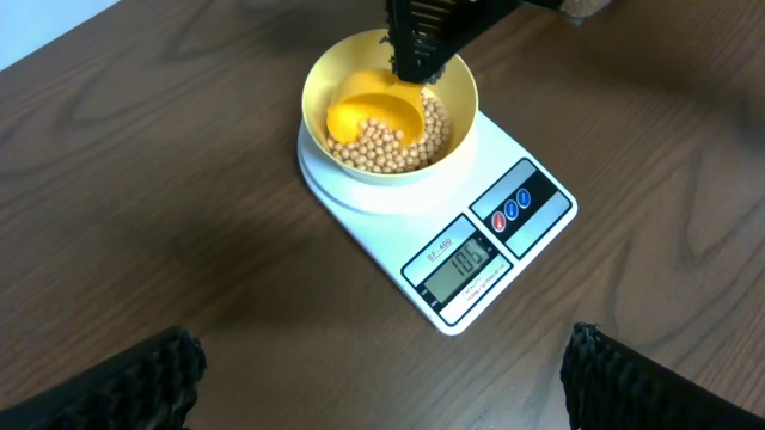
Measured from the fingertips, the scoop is 17.9 cm away.
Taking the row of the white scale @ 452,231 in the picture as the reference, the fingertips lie below it.
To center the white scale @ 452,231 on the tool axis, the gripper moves 5.1 cm to the right and 6.7 cm down.
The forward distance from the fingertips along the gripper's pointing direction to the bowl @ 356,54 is 24.1 cm.
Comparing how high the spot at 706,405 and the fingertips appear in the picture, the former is lower.
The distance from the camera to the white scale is 29.2 cm.
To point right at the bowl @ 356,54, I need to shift 2.1 cm to the left and 5.3 cm up.
